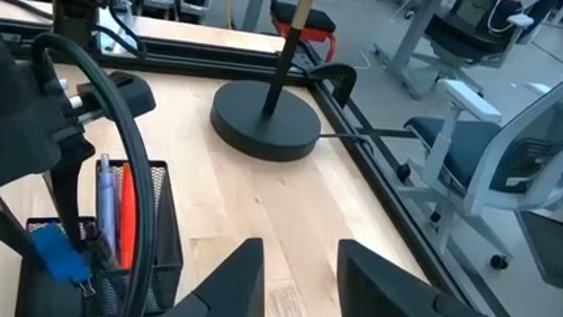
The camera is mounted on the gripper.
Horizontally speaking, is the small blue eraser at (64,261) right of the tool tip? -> No
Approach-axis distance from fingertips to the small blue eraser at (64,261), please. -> Approx. 137 mm.
